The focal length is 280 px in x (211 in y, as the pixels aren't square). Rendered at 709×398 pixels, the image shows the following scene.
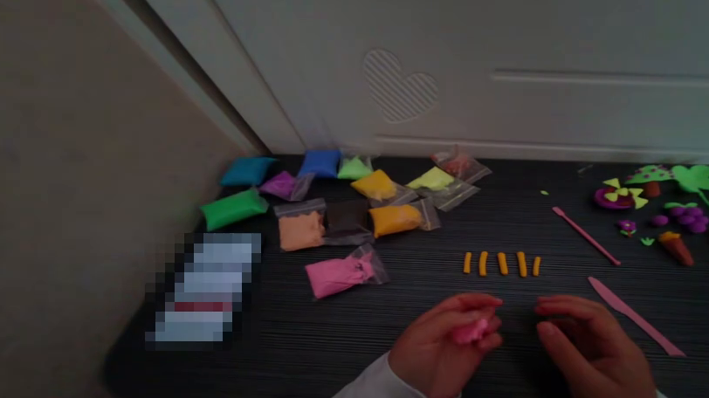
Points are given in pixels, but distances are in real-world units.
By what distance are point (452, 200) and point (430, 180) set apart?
0.052m

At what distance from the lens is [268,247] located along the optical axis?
13.54 inches

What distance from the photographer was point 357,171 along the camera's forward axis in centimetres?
38.4

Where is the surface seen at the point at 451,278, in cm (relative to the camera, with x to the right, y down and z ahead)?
(9.6, 10.7, 25.8)

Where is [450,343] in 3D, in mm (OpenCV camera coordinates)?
(67, 140, 176)

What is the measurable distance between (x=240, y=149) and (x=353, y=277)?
11.44 inches

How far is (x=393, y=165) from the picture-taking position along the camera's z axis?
1.404ft

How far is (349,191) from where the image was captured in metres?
0.363

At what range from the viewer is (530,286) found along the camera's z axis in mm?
233

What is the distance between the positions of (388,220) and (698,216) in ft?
1.152

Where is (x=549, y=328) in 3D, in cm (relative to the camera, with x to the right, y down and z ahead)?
(13.5, 12.1, 15.4)

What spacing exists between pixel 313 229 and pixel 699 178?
1.602 ft

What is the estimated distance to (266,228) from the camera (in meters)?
0.357

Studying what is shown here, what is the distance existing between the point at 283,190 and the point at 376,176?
11.3 centimetres

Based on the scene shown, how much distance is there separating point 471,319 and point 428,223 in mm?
150

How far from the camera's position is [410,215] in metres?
0.301

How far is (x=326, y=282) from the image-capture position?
10.50 inches

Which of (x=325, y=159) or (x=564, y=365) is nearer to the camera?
(x=564, y=365)

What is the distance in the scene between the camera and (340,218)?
0.324 metres
